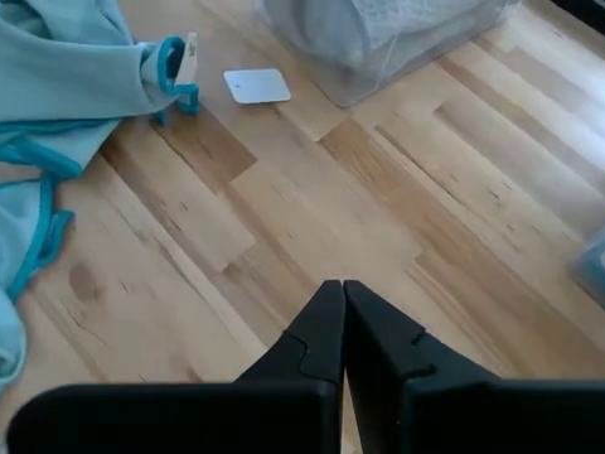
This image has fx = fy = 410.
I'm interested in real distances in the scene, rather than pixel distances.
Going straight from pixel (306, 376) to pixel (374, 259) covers 9.5 inches.
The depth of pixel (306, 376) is 2.3 inches.
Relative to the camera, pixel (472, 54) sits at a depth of 14.3 inches.
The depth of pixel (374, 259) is 11.6 inches.
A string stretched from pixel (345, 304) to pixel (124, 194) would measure 10.5 inches.
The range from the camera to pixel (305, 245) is 11.7 inches.
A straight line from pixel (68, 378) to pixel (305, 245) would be 7.0 inches long.
